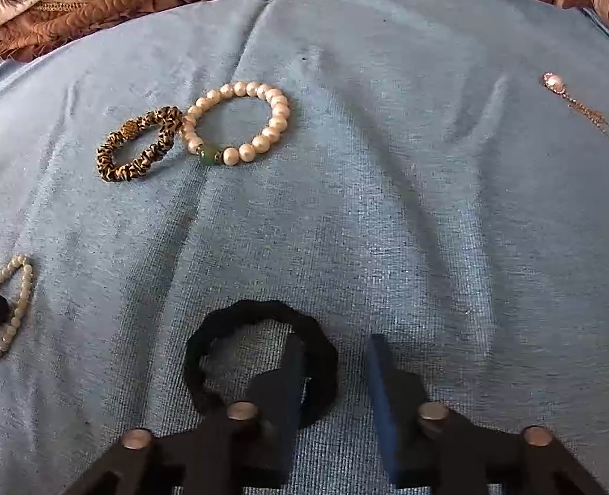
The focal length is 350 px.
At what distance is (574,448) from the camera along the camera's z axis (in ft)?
0.28

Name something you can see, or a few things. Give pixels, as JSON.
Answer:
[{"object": "black hair tie", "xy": [262, 316]}]

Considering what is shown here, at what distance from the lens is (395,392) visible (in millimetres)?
85

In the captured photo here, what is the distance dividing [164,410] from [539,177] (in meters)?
0.21

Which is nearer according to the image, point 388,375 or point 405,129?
point 388,375

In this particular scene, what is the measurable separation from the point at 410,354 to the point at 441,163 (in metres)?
0.10

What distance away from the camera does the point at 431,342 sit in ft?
0.39

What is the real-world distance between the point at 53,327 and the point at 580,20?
2.015 ft

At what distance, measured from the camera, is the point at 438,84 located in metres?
0.20

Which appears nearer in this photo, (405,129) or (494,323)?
(494,323)

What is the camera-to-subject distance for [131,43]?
11.33 inches

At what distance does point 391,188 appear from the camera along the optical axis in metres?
0.16

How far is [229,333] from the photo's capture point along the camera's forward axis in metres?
0.13

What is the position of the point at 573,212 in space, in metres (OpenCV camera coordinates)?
(0.138, -0.019, 0.139)

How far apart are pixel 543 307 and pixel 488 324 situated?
0.03 meters

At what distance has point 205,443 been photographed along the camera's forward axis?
0.06 metres

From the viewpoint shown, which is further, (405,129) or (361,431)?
(405,129)

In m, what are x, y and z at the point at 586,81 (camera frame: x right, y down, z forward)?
(0.238, -0.147, 0.199)
